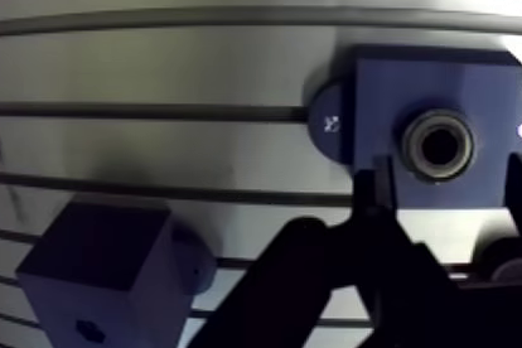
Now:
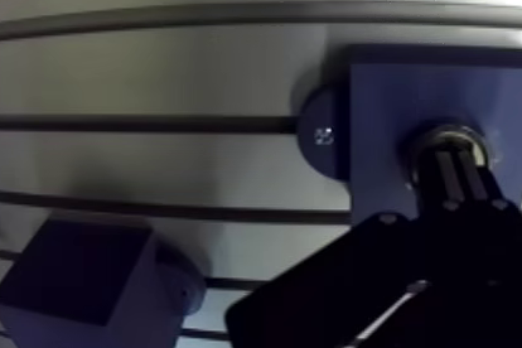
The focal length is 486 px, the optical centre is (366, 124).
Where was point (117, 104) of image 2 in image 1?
[145, 94]
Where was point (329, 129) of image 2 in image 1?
[336, 117]
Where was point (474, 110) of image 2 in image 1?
[462, 104]
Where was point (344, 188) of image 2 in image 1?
[348, 172]
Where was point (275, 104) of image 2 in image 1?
[288, 95]
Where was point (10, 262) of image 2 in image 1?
[29, 245]
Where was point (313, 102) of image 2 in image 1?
[322, 95]
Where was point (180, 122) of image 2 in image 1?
[201, 112]
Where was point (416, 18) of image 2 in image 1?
[413, 23]
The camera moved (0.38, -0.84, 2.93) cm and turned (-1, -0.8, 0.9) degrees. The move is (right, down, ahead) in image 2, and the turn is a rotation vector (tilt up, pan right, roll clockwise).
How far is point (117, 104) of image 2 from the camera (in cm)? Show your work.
Same point in image 1: (145, 94)
Lens distortion: too large to triangulate
Depth ≈ 20.2 cm
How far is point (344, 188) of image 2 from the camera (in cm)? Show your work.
Same point in image 1: (348, 172)
Lens distortion: small
Without the rotation = (348, 172) rotated by (1, 0.8, -0.9) degrees = (356, 164)
Shift in y = 164 − 188 = -24 px
Pixels from centre = 164 − 124 = 40 px
Depth = (focal length × move down − pixels from centre × move ahead) / shift = (486 × (-0.84) − 40 × 2.93) / (-24) = (-408.24 − 117.2) / (-24) = -525.44 / (-24) = 21.9 cm
